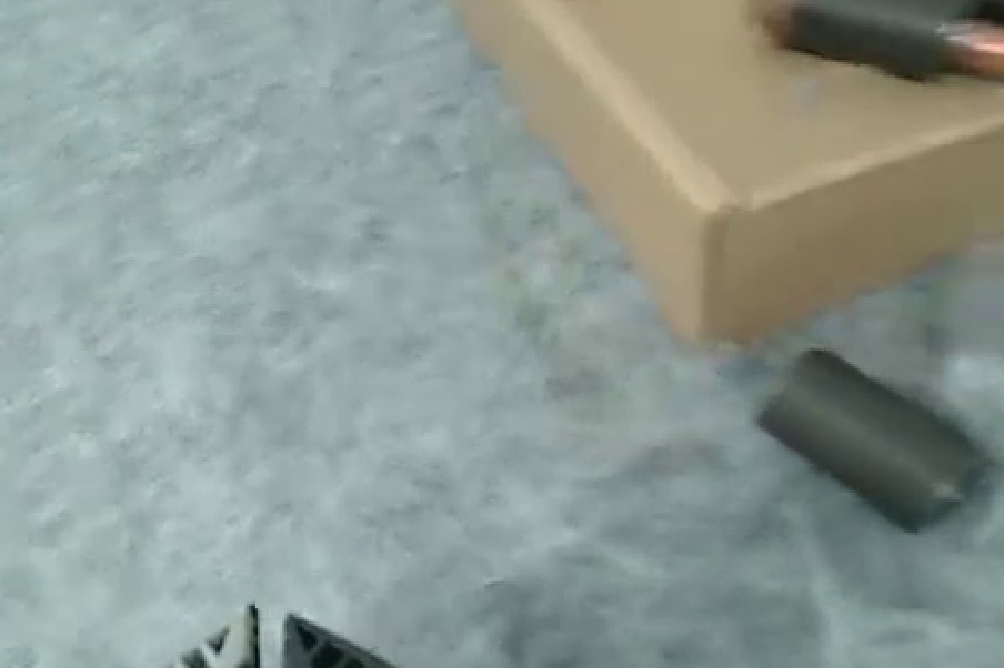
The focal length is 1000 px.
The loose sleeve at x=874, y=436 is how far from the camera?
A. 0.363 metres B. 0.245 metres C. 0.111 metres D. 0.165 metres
D
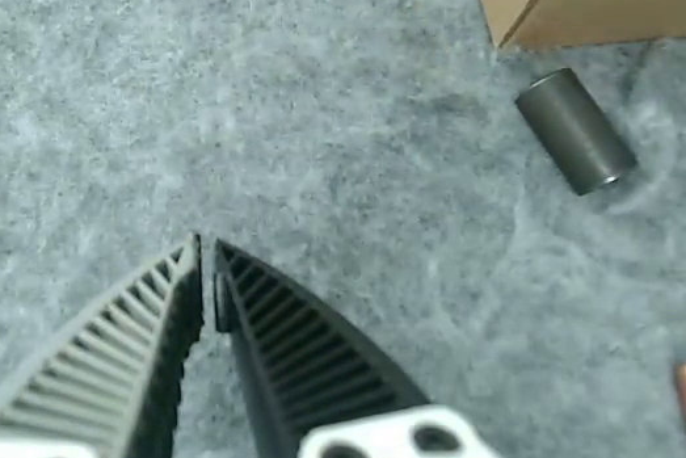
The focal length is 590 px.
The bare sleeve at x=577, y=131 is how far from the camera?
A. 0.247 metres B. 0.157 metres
B
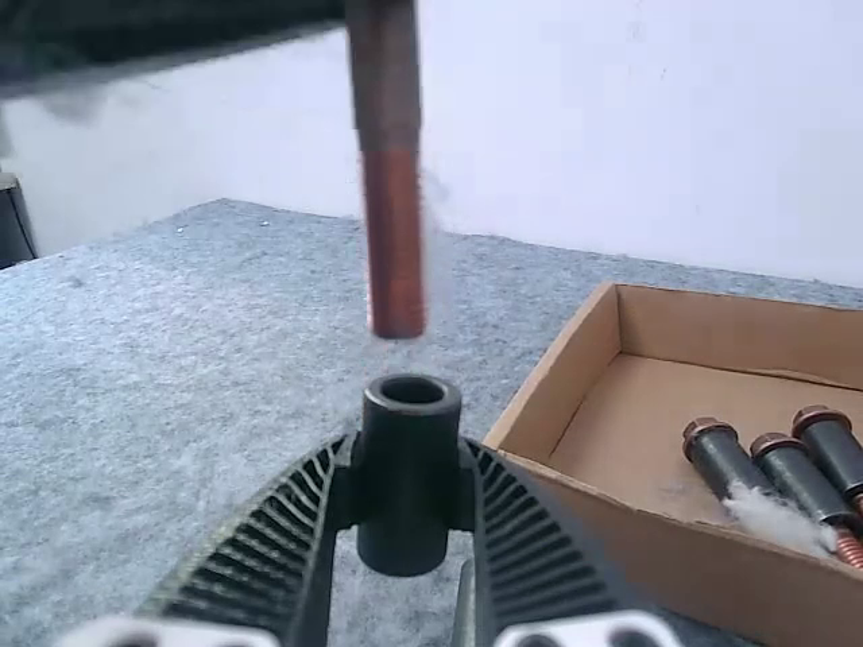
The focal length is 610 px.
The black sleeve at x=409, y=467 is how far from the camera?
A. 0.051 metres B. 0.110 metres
B
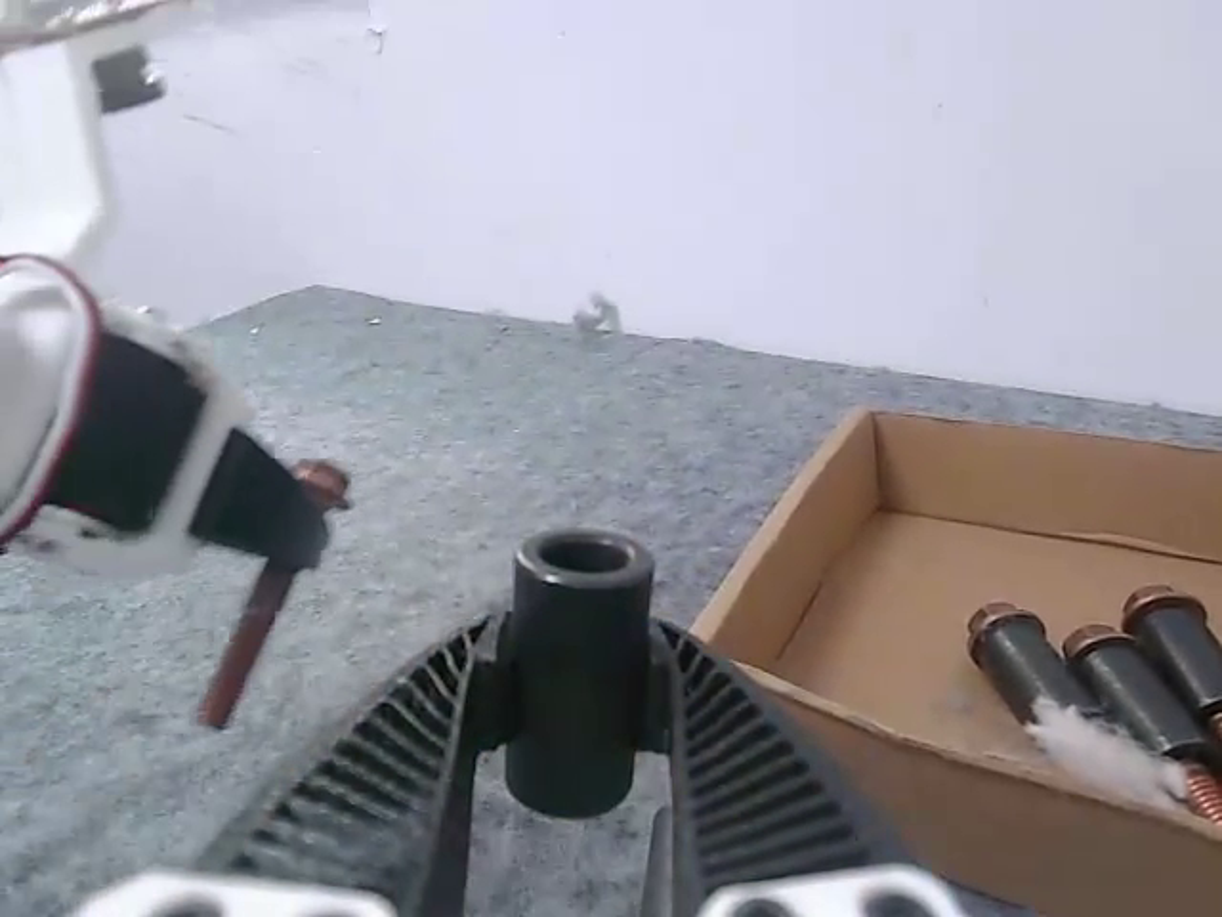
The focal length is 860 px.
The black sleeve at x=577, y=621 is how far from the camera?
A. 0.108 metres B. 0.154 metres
A
